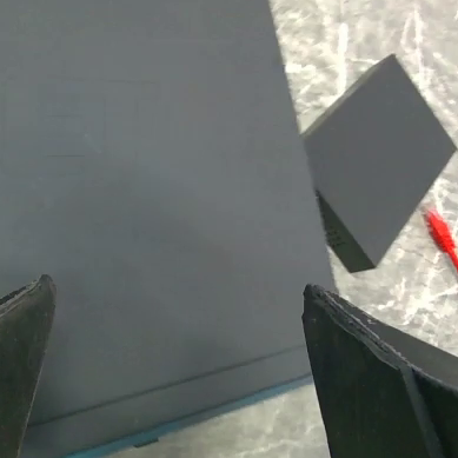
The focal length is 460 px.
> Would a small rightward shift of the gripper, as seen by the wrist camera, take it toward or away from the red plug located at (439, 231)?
toward
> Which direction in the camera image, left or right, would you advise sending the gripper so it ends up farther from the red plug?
left
